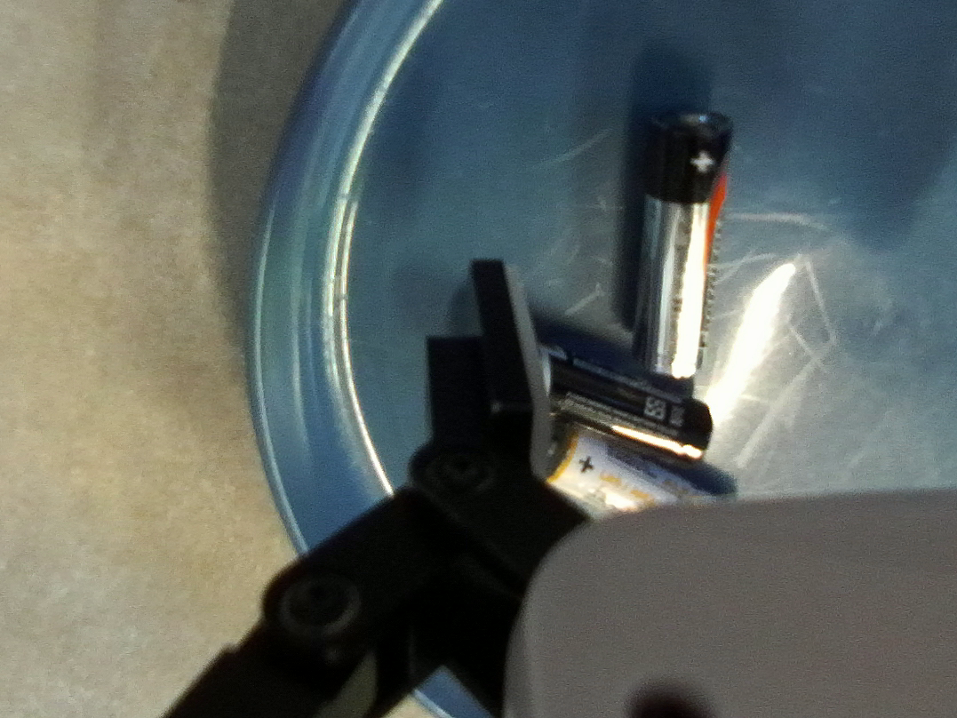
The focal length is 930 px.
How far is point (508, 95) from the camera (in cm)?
16.9
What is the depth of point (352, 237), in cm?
17.9
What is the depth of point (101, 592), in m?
0.22
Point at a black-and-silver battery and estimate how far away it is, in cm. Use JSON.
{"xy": [688, 136], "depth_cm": 16.3}
